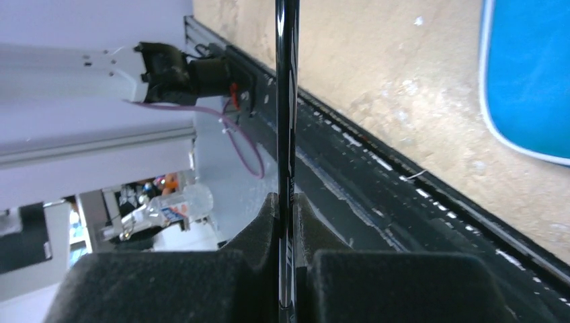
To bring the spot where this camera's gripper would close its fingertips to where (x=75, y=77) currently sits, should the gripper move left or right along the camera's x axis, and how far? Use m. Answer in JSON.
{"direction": "left", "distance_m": 0.263}

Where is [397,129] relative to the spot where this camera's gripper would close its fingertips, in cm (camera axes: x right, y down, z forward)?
(9.0, -4.6, 9.1)

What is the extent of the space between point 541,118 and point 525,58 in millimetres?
31

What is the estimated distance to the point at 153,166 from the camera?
3.051ft

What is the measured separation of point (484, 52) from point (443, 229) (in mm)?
127

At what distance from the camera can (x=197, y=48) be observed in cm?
62.9

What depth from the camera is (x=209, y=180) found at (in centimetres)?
82.0

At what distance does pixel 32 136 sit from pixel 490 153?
0.849 m

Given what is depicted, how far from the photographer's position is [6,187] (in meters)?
0.726

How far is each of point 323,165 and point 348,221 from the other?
2.72 inches

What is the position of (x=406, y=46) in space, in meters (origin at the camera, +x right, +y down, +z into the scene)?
(0.086, -0.089, 0.216)

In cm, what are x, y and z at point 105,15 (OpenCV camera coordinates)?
(-39.0, -31.8, 60.7)

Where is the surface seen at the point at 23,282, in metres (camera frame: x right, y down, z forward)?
(-2.227, 0.969, 2.405)

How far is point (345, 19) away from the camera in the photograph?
0.862 feet

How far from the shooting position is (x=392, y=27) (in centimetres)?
22.2

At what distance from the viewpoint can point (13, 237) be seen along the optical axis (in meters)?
0.948

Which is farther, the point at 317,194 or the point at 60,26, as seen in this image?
the point at 60,26

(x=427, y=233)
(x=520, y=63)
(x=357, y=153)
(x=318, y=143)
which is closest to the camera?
(x=520, y=63)

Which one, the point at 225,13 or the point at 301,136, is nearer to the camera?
the point at 301,136

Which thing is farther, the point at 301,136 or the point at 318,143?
the point at 301,136

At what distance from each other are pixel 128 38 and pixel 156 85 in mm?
350

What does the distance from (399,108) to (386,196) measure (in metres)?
0.080

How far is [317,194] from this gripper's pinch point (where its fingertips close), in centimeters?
20.9

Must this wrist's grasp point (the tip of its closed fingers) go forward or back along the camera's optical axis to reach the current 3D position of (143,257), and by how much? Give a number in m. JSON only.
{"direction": "back", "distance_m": 0.116}

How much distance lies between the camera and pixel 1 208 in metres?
0.788

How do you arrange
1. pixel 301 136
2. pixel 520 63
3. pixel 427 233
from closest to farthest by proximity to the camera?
pixel 520 63
pixel 427 233
pixel 301 136

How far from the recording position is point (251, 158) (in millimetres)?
517
